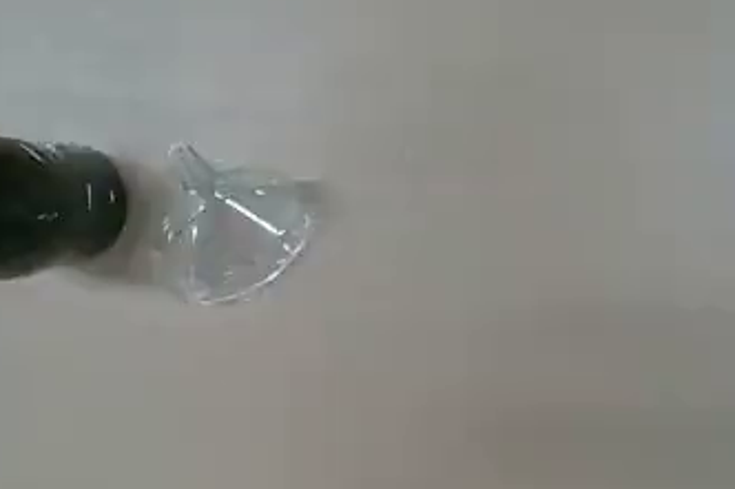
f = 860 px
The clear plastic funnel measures 10.7 centimetres across.
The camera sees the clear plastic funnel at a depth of 63.0 centimetres.
